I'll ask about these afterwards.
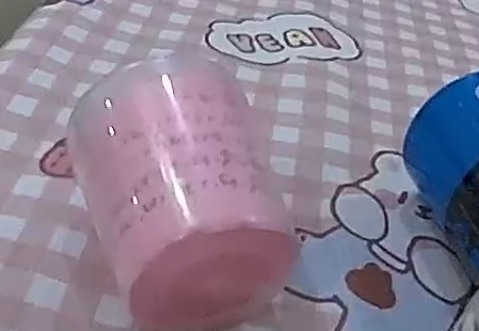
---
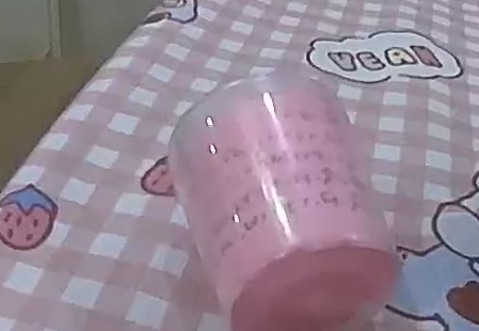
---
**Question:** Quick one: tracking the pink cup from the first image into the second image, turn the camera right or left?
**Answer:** right

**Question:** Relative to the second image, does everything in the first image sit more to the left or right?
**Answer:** left

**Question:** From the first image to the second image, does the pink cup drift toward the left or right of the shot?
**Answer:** right

